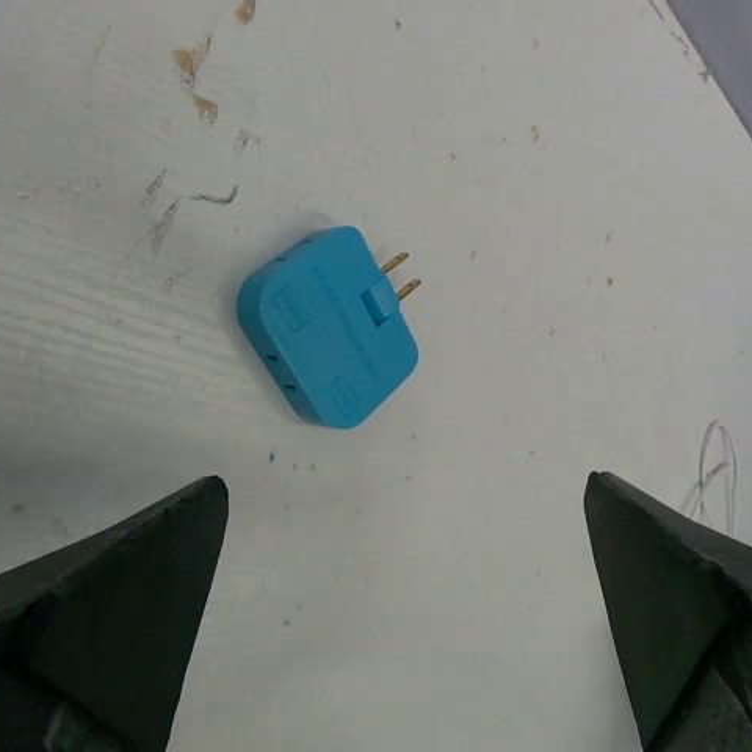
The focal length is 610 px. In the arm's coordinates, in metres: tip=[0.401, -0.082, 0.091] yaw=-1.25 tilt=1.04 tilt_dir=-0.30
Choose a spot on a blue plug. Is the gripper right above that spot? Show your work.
Blue plug: pixel (317, 312)
Spot straight below the gripper: (236, 439)
Error right in the image ≈ 0.022 m
Error up in the image ≈ 0.043 m
Image right, in the arm's axes = (cos(yaw), sin(yaw)) = (cos(-1.25), sin(-1.25)) = (0.315, -0.949)
Image up, in the arm's axes = (-sin(yaw), cos(yaw)) = (0.949, 0.315)
Move = error right · image right + error up · image up = 0.022 · (0.315, -0.949) + 0.043 · (0.949, 0.315) = (0.048, -0.007) m
New position = tip + move = (0.401, -0.082) + (0.048, -0.007) = (0.449, -0.089) m
Length of the move = √(0.048² + (-0.007)²) = 0.049 m
Lined up (within 0.02 m)? 0.049 ≥ 0.02, so no
